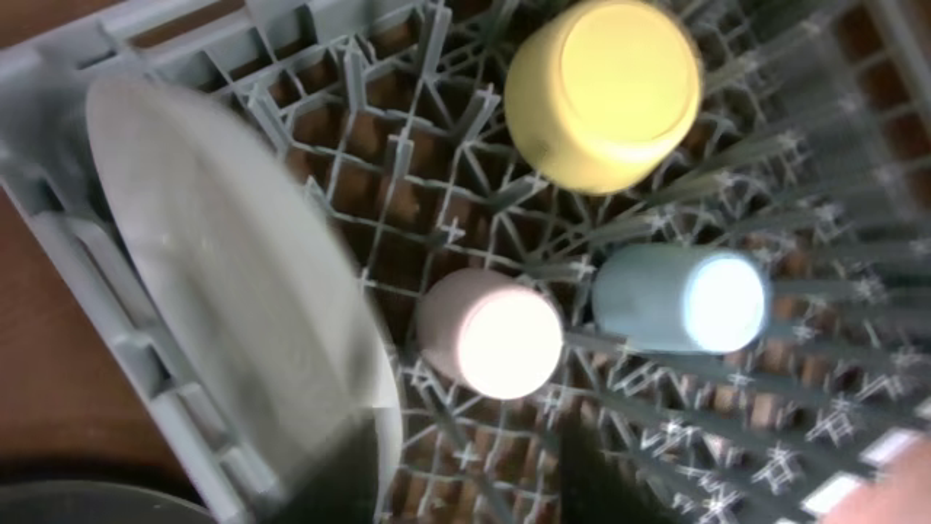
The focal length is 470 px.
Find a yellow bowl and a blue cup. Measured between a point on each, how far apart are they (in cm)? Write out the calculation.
Yellow bowl: pixel (604, 95), depth ≈ 26.8 cm
Blue cup: pixel (681, 299), depth ≈ 25.6 cm
Offset in the image plane ≈ 12.1 cm
Depth offset = 26.8 - 25.6 = 1.2 cm
Distance = √(offset in the image plane² + depth offset²) = √(12.1² + 1.2²) = 12.2 cm
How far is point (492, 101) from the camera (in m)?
0.26
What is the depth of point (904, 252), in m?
0.34
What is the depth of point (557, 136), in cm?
27.1
